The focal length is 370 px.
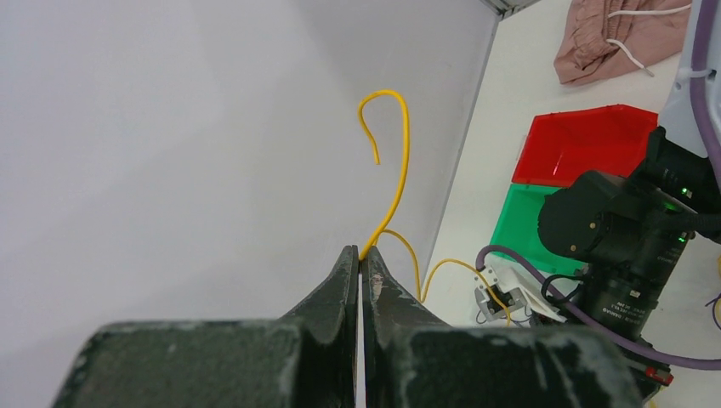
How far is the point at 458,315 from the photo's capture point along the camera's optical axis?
0.703m

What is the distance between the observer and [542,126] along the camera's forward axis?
1.945 feet

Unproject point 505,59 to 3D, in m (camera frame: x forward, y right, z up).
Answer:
(0.839, 0.319, 0.335)

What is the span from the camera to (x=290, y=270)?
28.20 inches

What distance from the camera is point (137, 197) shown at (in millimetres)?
603

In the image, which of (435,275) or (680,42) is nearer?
(680,42)

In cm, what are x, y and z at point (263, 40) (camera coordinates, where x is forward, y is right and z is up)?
(68.9, -19.3, 31.1)

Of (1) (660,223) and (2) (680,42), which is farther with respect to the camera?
(2) (680,42)

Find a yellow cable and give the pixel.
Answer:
(406, 144)

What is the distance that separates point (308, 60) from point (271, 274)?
42.4 centimetres

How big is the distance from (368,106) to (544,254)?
17.73 inches

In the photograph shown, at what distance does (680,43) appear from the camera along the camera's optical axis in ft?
1.657

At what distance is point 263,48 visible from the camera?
689 mm

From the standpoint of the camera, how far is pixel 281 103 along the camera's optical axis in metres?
0.706

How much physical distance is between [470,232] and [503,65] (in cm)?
40.0

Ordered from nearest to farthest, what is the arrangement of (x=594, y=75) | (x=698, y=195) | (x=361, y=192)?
(x=698, y=195)
(x=594, y=75)
(x=361, y=192)

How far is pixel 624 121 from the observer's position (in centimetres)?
49.9

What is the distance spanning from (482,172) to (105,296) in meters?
0.728
